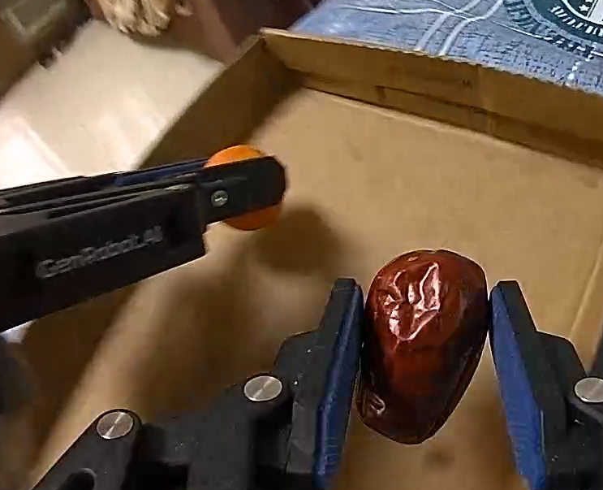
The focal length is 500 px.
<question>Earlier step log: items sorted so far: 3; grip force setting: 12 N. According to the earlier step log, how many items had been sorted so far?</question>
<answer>The log says 3 items had been sorted so far.</answer>
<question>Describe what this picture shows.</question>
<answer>A black gripper with blue pads holds a wrinkled, dark red date over a cardboard box, while another black gripper at the left holds a round orange object.</answer>
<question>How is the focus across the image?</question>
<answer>Fairly sharp up close, blurrier in the background</answer>
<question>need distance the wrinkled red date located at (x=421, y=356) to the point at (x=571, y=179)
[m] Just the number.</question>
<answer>0.127</answer>
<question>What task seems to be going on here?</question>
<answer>Picking up or placing small items</answer>
